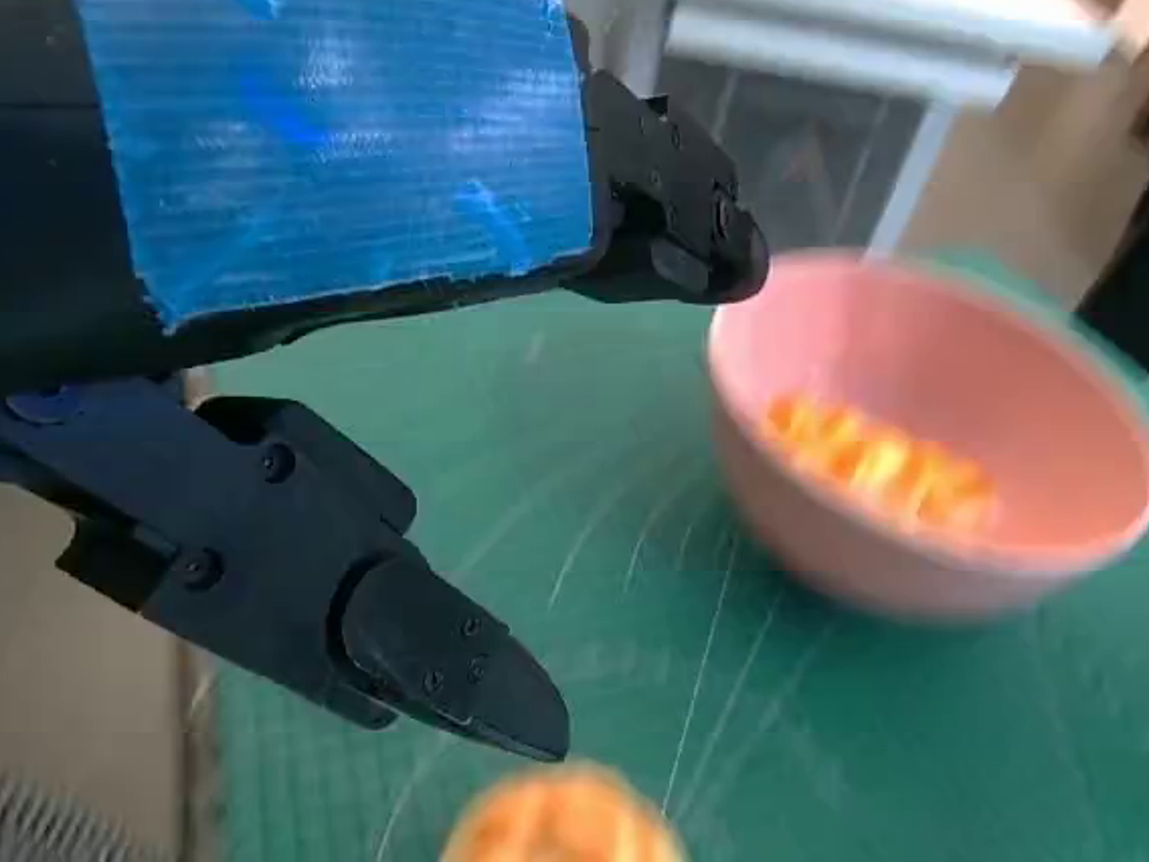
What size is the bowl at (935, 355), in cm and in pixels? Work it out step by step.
True size ≈ 17.6 cm
Opposite edges: (709, 360), (1140, 537)
Size in the image = √((1140 - 709)² + (537 - 360)²) = 466 px
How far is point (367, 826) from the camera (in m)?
0.268
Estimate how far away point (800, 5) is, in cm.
105.0
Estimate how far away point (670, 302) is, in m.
0.537
